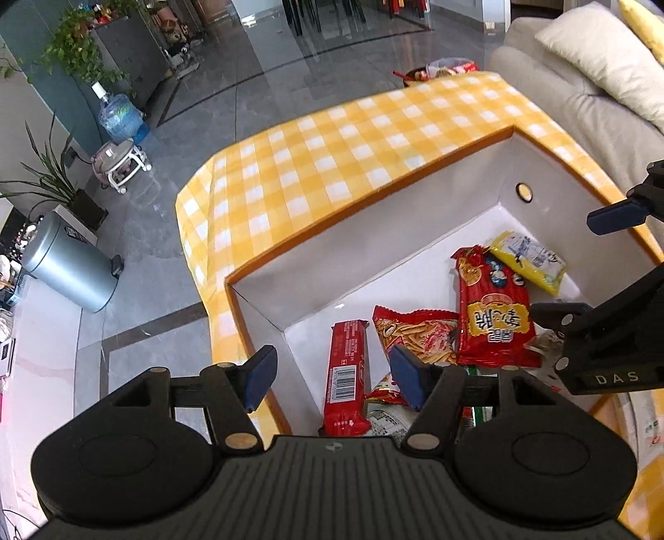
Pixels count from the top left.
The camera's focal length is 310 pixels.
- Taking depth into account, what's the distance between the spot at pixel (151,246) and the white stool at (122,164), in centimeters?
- Estimated: 73.4 centimeters.
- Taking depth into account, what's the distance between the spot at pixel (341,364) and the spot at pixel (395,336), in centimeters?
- Estimated: 4.9 centimeters.
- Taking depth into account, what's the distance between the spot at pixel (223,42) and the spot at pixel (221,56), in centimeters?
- Estimated: 72.1 centimeters.
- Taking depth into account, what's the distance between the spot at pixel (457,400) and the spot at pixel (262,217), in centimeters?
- Estimated: 36.8 centimeters.
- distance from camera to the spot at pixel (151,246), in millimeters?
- Looks like 1083 millimeters.
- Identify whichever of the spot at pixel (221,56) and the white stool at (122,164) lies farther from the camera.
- The spot at pixel (221,56) is deeper.
